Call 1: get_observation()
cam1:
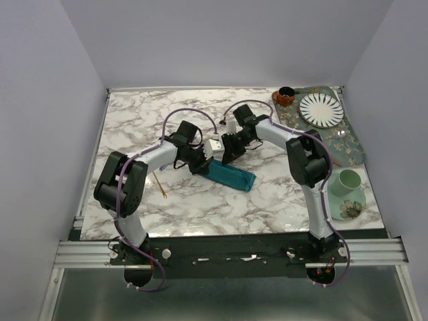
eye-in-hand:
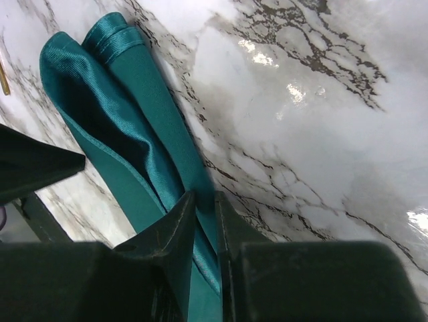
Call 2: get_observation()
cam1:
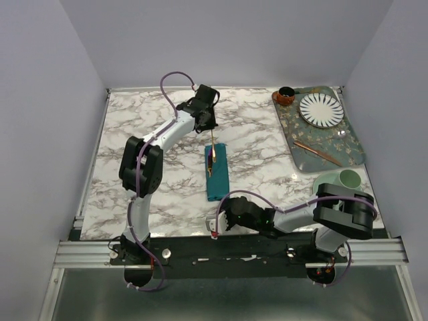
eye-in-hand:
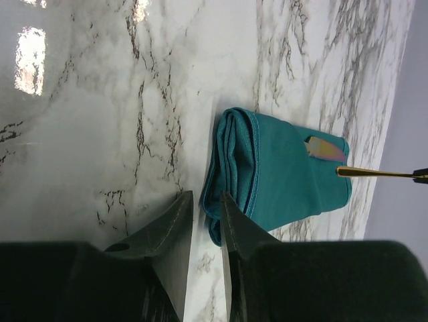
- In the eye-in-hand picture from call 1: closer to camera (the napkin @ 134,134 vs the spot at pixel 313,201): The spot at pixel 313,201
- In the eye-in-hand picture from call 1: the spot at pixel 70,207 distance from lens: 31.0cm
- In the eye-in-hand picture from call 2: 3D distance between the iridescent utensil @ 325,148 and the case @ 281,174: 9.9cm
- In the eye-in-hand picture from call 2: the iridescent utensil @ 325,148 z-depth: 27.8cm
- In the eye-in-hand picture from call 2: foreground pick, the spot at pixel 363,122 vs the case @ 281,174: The case @ 281,174
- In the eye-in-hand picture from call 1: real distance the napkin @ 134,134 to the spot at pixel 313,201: 9.9cm
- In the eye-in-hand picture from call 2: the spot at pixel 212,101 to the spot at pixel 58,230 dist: 10.1cm
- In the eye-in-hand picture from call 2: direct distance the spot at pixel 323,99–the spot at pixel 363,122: 18.3cm
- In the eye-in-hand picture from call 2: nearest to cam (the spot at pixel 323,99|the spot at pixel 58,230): The spot at pixel 58,230
